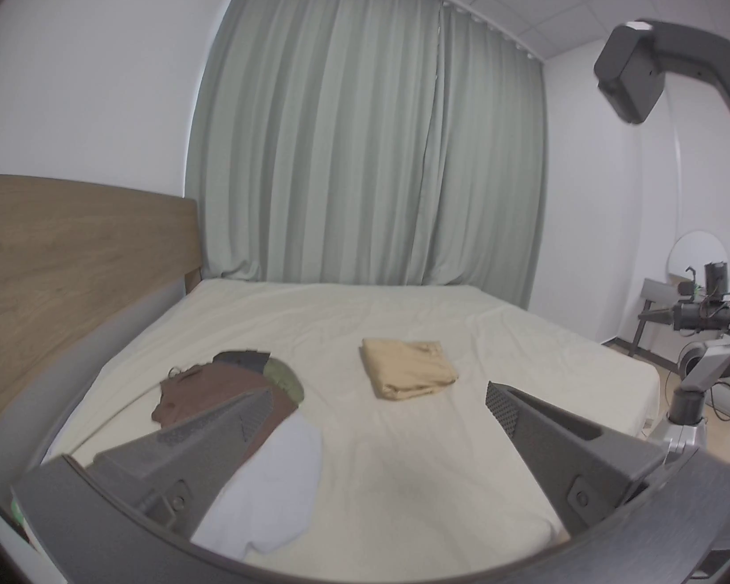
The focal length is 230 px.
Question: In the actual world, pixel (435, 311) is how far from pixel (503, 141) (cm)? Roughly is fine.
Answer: 158

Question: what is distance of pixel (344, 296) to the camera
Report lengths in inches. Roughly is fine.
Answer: 50

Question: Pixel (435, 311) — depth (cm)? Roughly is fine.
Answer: 116

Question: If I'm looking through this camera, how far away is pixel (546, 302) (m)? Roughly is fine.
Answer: 1.83

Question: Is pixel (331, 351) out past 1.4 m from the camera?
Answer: No

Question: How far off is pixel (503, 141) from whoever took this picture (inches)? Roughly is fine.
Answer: 58

